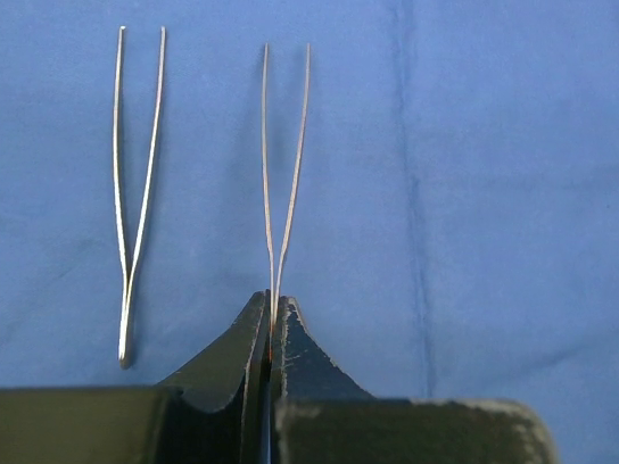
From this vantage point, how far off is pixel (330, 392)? 7.5 centimetres
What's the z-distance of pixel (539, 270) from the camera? 19.4 centimetres
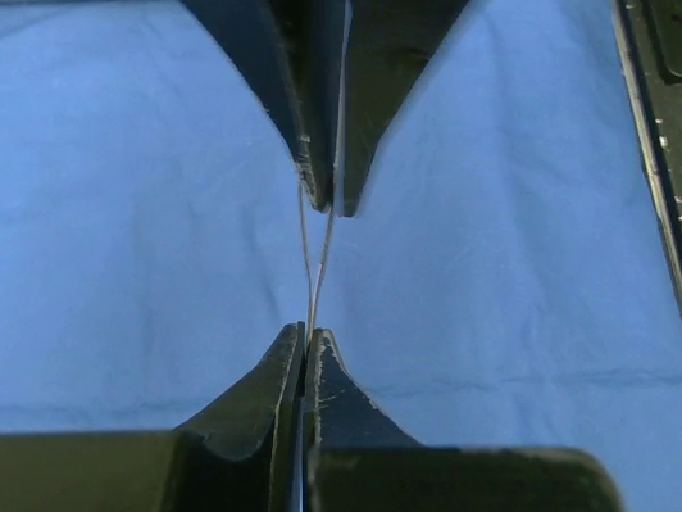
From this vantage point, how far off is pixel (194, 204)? 32.4 centimetres
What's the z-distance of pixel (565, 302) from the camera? 30.9 centimetres
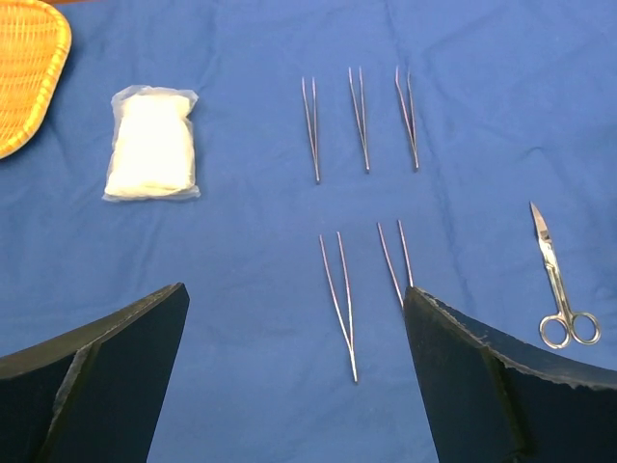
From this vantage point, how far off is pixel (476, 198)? 36.5 centimetres
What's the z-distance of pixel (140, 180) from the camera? 34.7 centimetres
